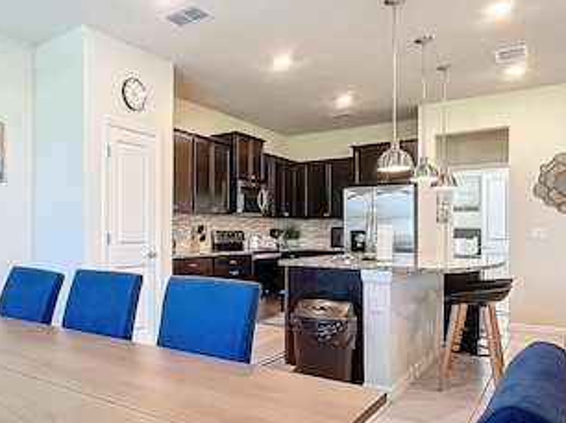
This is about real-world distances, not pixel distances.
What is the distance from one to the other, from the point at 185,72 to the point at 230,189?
1771mm

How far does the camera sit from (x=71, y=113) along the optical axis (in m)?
3.81

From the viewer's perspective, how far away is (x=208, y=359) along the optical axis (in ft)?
5.29

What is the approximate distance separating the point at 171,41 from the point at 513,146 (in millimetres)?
4149

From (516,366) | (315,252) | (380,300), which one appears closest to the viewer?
(516,366)

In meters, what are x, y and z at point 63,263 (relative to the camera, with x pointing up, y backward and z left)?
(-0.42, -3.79, 1.81)

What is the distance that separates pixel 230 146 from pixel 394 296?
3478mm

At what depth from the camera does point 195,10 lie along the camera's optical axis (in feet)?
12.1

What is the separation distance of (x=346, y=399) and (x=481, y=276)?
4876 millimetres

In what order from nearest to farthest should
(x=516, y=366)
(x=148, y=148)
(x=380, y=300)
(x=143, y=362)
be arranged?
1. (x=516, y=366)
2. (x=143, y=362)
3. (x=380, y=300)
4. (x=148, y=148)

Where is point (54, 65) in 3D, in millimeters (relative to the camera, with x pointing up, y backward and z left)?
(1242, -3955, 1944)

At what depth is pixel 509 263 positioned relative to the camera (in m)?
6.43

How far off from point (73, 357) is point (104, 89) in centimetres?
297

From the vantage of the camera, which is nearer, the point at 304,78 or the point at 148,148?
the point at 148,148

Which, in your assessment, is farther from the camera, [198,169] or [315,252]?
[315,252]

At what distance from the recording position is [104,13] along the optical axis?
3601mm

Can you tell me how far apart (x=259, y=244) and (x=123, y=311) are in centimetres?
528

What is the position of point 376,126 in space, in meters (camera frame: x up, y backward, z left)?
(1.26, -8.07, -1.26)

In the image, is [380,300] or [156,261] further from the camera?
[156,261]

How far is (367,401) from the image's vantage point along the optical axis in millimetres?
1300

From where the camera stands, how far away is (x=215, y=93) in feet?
19.5

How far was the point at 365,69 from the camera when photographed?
17.5ft

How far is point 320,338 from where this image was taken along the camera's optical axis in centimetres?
354
